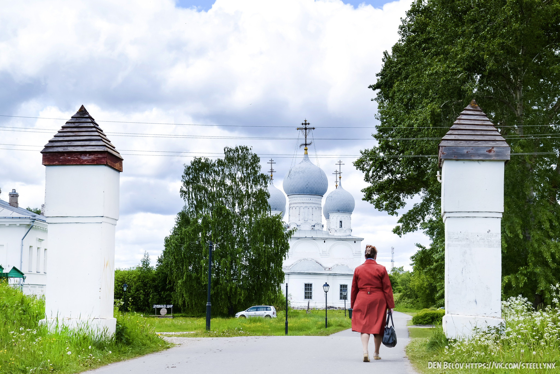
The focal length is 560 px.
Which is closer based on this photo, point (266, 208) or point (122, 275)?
point (266, 208)

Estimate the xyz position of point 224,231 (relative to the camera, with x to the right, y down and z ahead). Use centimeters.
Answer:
(-359, 283, 3600)

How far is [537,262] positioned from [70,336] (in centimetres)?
1644

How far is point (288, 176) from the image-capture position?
6812 cm

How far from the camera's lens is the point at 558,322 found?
895 cm

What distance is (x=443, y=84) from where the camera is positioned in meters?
20.5

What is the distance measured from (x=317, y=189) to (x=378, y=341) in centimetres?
5780

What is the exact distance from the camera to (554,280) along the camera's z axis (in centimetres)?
1964

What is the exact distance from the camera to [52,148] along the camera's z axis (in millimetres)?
10797

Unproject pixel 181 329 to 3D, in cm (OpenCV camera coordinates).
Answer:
(-414, 602, 2367)

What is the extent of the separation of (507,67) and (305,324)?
16316 millimetres

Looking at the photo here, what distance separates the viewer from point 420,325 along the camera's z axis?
32812 millimetres

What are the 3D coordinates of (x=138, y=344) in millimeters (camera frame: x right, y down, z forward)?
(-2833, 3165, 11242)

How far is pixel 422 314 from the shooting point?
3359 cm

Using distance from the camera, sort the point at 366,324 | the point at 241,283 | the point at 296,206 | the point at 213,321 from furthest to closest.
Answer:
the point at 296,206
the point at 241,283
the point at 213,321
the point at 366,324

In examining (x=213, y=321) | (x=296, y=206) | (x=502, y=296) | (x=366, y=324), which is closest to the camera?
(x=366, y=324)

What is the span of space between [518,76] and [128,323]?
16.8 metres

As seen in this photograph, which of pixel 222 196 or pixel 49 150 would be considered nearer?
pixel 49 150

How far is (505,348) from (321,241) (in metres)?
59.9

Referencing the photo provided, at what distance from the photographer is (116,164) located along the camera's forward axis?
11.2 metres

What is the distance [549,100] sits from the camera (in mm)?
21953

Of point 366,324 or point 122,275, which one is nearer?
point 366,324

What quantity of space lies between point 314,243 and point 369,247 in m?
58.5
